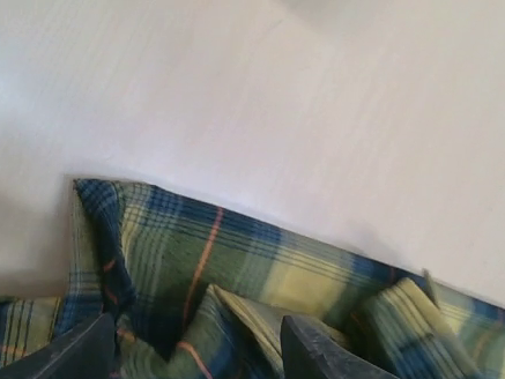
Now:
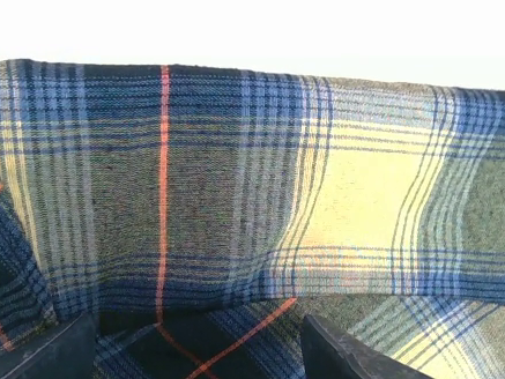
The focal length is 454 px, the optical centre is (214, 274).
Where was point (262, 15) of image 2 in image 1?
[271, 198]
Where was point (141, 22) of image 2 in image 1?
[209, 188]
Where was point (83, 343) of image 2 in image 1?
on the gripper
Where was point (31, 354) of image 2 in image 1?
on the gripper
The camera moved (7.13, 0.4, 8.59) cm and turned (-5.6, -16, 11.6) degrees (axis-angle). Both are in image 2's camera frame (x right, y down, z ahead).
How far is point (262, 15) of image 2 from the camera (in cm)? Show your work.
Match in image 1: (271, 198)
Lens distortion: small
Corrected for the turn = (271, 198) rotated by (5.6, 16, -11.6) degrees = (387, 119)
Shift in x = 387 - 262 = 125 px
Pixels from centre = 387 - 214 = 173 px
Depth = (focal length * move right - pixels from centre * move ahead) / shift = (454 * 7.13 - 173 * 8.59) / 125 = (3237.02 - 1486.07) / 125 = 1750.95 / 125 = 14.0 cm
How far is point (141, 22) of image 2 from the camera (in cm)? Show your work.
Match in image 1: (209, 188)
Lens distortion: small
Corrected for the turn = (209, 188) rotated by (5.6, 16, -11.6) degrees = (316, 127)
Shift in x = 316 - 141 = 175 px
Pixels from centre = 316 - 214 = 102 px
Depth = (focal length * move right - pixels from centre * move ahead) / shift = (454 * 7.13 - 102 * 8.59) / 175 = (3237.02 - 876.18) / 175 = 2360.84 / 175 = 13.5 cm
